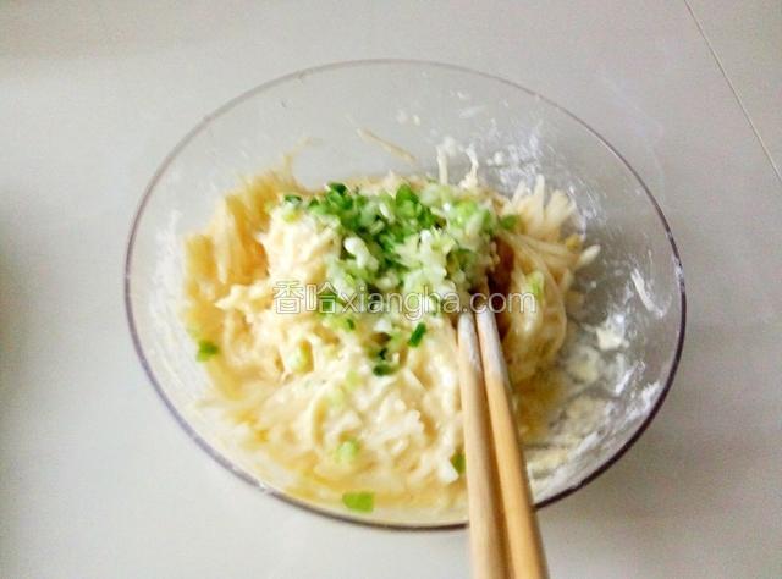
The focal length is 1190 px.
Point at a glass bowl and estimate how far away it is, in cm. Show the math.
Position in the image: (418, 130)
Endpoints: (154, 178), (682, 301)
Apparent size = √((682 - 154)² + (301 - 178)²) = 542 px
Physical size ≈ 23.2 cm
Distance = focal length · physical size / apparent size = 1190 · 23.2 / 542 = 50.9 cm
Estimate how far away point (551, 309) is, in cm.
48.3
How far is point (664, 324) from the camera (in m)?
0.48
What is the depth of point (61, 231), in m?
0.52
